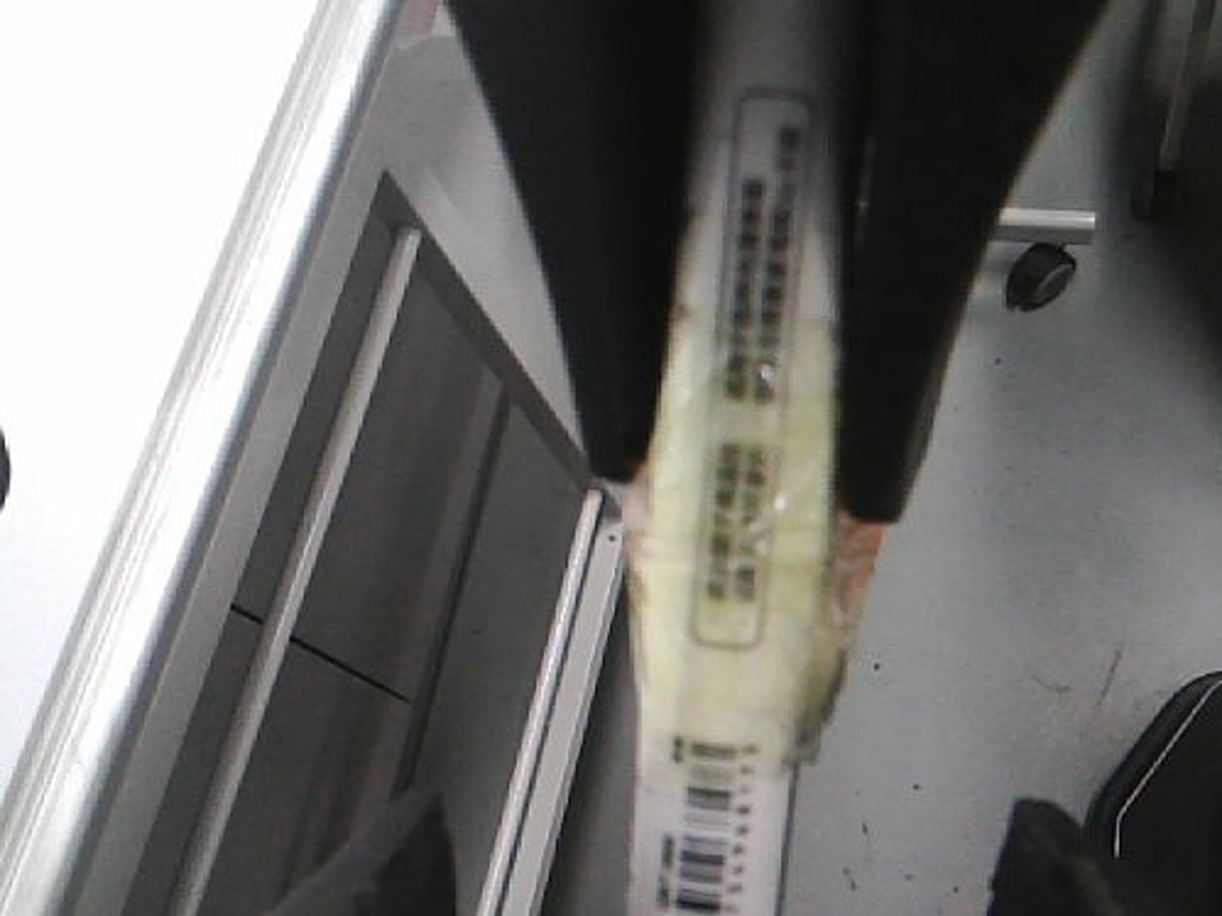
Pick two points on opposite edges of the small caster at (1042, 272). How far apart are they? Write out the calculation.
True span ≈ 7.2 cm
Opposite edges: (1009, 306), (1064, 251)
Span in pixels = sqrt((1064 - 1009)^2 + (306 - 251)^2) = 78 px
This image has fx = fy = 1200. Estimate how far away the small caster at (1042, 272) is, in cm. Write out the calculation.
Distance = focal length * true span / span in pixels = 1200 * 7.2 / 78 = 110.8 cm
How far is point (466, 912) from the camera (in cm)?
66.3
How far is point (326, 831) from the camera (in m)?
0.914
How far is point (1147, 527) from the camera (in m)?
1.088
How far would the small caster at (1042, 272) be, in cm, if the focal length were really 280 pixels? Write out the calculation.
Distance = focal length * true span / span in pixels = 280 * 7.2 / 78 = 25.8 cm
